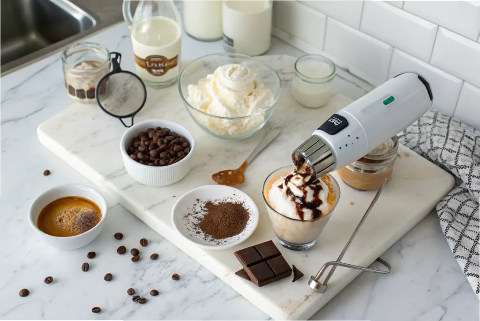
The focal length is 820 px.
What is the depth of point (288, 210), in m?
0.984
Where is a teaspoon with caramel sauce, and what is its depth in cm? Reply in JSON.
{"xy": [239, 172], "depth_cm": 110.5}
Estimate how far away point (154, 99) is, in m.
1.220
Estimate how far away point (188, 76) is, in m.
1.223
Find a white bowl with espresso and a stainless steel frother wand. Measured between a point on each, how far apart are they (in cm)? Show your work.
White bowl with espresso: pixel (68, 216), depth ≈ 103.7 cm
Stainless steel frother wand: pixel (337, 263), depth ≈ 97.4 cm
Offset across the image ≈ 33.5 cm
Depth offset = 103.7 - 97.4 = 6.3 cm
Total distance = sqrt(offset across the image^2 + depth offset^2) = sqrt(33.5^2 + 6.3^2) = 34.1 cm
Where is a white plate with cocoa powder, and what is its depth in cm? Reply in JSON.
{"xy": [215, 217], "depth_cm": 104.2}
